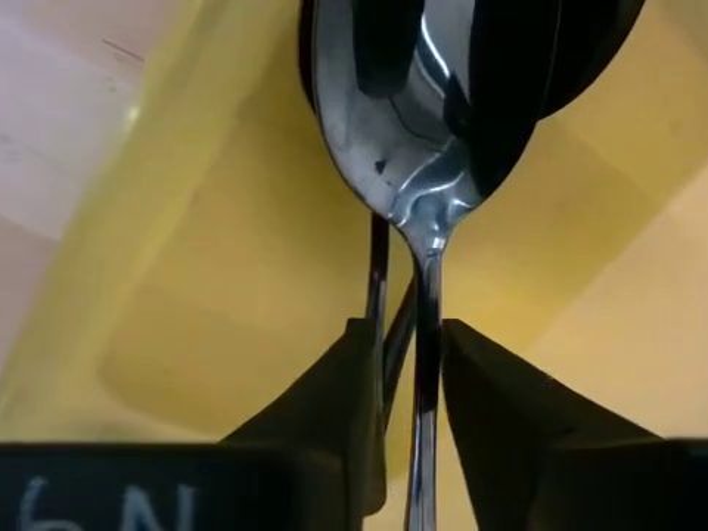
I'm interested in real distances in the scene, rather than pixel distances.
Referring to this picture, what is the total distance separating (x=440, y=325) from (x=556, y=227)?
0.054 m

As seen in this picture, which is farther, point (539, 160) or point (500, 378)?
point (539, 160)

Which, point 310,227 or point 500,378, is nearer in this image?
point 500,378

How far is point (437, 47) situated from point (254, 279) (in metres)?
0.074

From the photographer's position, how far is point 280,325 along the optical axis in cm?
13.6

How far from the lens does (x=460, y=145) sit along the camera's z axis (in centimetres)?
9.1

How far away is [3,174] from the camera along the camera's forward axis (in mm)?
112

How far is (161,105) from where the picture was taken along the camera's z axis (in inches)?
4.23

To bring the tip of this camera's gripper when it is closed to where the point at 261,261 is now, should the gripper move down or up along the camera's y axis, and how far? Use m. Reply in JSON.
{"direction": "up", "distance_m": 0.018}

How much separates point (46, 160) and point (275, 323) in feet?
0.221

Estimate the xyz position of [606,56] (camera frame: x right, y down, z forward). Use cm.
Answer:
(5.3, -4.4, 9.7)

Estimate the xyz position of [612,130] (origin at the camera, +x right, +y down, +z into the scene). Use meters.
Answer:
(0.066, -0.035, 0.119)

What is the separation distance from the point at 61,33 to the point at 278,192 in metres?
0.055

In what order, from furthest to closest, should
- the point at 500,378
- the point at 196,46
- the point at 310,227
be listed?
the point at 310,227, the point at 196,46, the point at 500,378

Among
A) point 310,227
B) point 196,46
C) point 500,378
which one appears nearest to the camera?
point 500,378

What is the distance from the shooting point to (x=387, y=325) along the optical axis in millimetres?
135

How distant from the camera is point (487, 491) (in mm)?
77

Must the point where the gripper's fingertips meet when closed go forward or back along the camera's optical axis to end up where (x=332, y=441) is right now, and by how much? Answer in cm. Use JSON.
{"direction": "back", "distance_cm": 5.0}

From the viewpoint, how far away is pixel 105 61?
0.337 ft

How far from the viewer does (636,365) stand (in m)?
0.159

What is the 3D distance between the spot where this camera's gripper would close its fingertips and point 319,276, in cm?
3.5

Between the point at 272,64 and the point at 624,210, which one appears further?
the point at 624,210

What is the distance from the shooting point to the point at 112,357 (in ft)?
0.449

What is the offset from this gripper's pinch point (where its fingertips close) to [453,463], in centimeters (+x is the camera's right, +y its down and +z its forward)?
(2.1, 5.3, 6.1)

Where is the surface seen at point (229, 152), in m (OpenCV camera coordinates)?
(-0.029, -0.026, 0.113)
